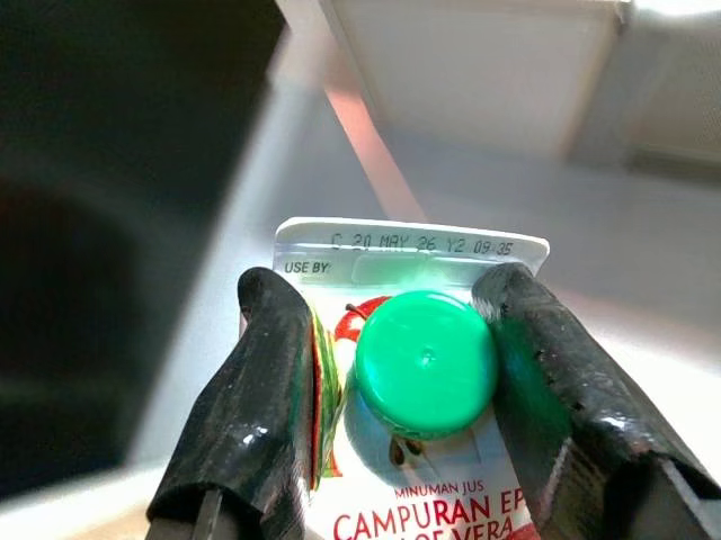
What would you say the width of the green screw cap at (426, 368) is? Answer in a sentence.
Answer:
In reality, the green screw cap at (426, 368) is 2.5 cm wide.
Let me know the depth of the green screw cap at (426, 368). Answer in a sentence.
Answer:
Seen from the camera, the green screw cap at (426, 368) lies at a depth of 8.0 cm.
